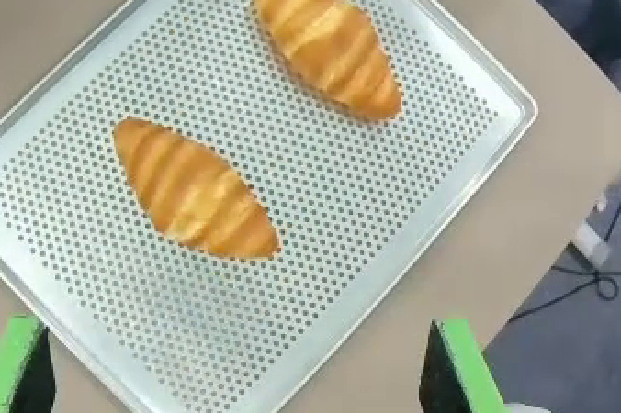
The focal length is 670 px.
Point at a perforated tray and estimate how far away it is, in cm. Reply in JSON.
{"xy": [204, 340], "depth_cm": 49.1}
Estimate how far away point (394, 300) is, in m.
0.507
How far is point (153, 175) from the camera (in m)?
0.471
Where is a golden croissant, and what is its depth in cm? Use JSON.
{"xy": [195, 200], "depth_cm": 46.2}
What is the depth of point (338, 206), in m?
0.516
